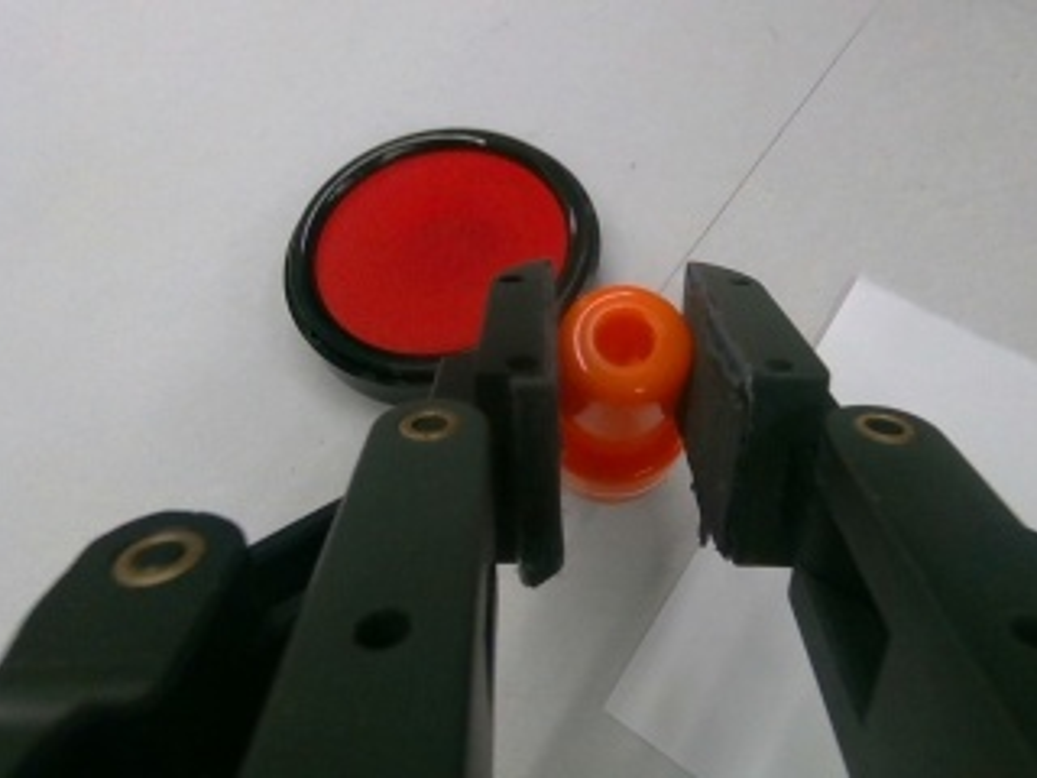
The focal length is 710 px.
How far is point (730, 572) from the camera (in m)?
0.13
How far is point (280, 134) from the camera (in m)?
0.19
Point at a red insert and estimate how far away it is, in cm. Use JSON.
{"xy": [448, 218], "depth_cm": 15.5}
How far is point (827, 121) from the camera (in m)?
0.18
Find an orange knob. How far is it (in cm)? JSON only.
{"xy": [623, 332], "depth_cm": 10.5}
